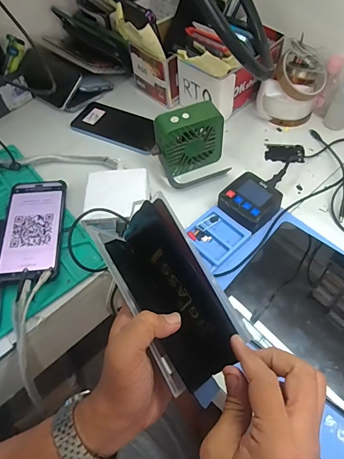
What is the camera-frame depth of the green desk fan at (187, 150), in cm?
52.0
